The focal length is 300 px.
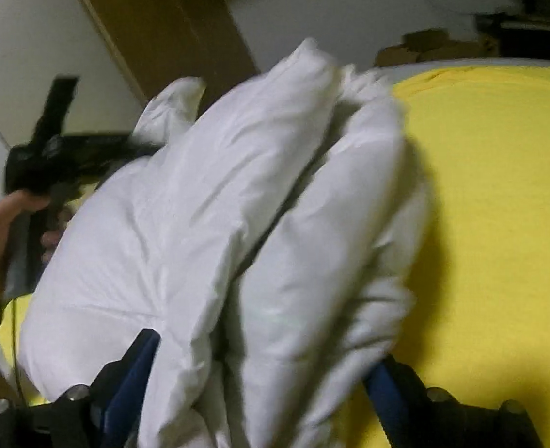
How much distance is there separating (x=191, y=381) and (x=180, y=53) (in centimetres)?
140.1

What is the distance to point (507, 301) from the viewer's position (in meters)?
0.149

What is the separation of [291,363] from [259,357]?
0.033 feet

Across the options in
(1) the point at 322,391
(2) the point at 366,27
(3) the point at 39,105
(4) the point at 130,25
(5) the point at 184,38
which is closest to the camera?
(1) the point at 322,391

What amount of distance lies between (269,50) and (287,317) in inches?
80.66

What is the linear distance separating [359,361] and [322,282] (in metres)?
0.034

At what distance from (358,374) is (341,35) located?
1.948 m

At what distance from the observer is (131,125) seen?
899 mm

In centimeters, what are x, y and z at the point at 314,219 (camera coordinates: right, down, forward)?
(1.3, -0.1, 9.6)

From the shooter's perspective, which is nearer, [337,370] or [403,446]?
[403,446]

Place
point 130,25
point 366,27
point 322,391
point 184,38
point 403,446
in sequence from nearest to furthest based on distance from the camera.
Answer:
point 403,446 < point 322,391 < point 130,25 < point 184,38 < point 366,27

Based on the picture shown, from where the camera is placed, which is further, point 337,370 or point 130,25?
point 130,25

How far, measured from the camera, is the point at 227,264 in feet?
0.287

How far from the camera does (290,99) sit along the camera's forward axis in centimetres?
11.1

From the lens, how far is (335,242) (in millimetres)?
95

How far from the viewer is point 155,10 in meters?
1.000

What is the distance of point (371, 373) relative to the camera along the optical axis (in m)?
0.095

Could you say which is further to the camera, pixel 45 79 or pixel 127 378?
pixel 45 79

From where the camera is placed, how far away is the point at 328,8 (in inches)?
57.22

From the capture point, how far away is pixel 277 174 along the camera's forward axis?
9.9 cm

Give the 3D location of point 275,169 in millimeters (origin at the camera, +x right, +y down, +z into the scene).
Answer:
(0, -18, 99)

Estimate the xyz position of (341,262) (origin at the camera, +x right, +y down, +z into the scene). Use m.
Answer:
(0.021, 0.012, 0.094)
